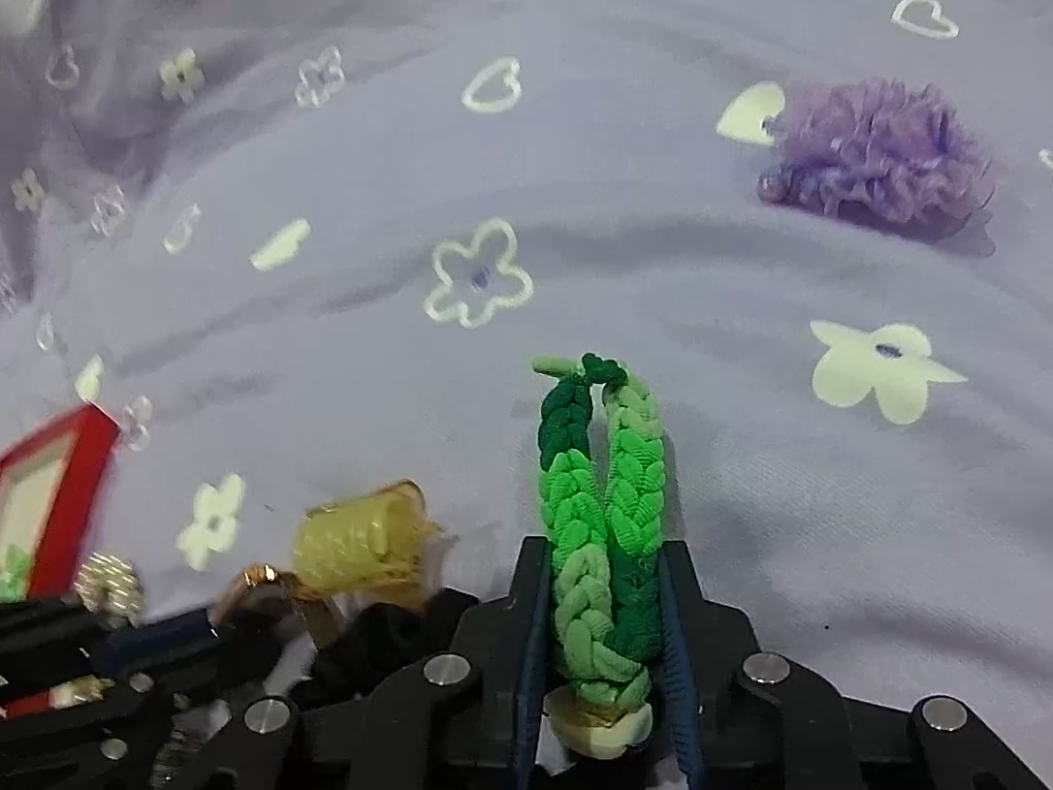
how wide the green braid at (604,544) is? Approx. 0.9 inches.
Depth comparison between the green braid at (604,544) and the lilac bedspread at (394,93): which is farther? The lilac bedspread.
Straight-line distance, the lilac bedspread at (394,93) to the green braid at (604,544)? Approx. 12.4 inches.
